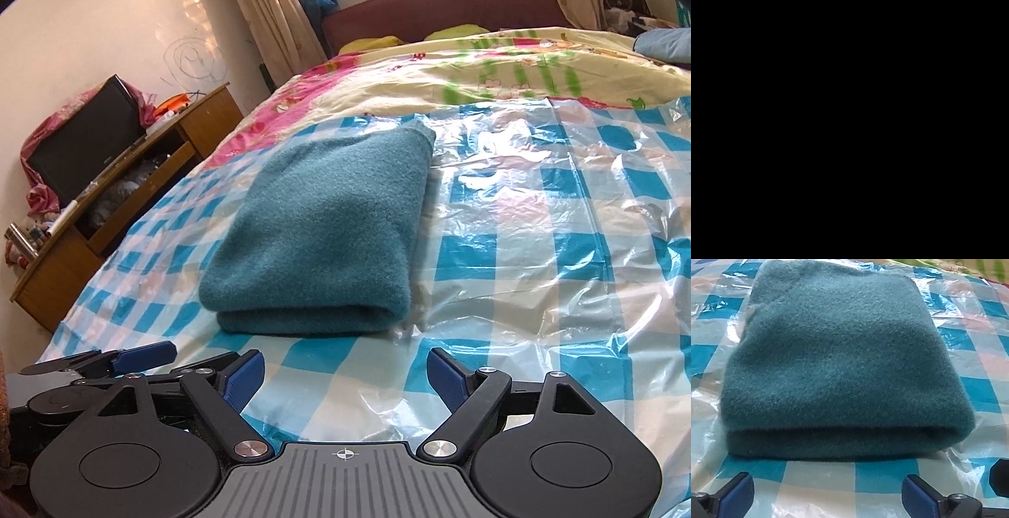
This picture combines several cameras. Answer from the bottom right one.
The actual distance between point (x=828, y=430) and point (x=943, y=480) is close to 0.104 meters.
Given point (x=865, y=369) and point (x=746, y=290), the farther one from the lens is point (x=746, y=290).
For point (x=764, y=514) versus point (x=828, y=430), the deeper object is point (x=828, y=430).
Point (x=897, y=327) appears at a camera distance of 0.264 meters.
